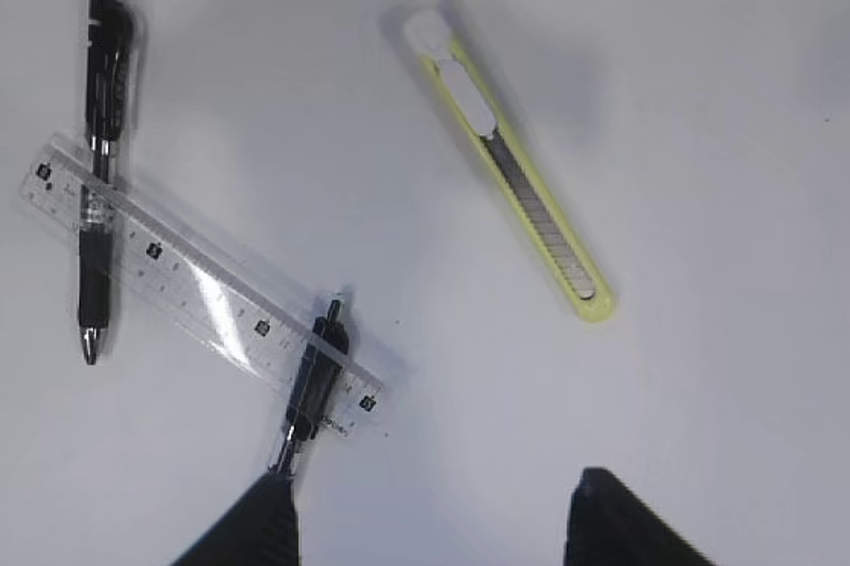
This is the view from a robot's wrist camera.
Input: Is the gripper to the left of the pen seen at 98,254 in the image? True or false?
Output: false
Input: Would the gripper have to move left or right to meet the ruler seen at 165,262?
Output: left
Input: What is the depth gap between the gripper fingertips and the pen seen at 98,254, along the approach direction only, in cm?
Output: 17.9 centimeters
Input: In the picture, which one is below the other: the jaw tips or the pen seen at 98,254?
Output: the jaw tips
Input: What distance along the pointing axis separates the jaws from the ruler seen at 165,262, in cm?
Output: 17.5 centimeters
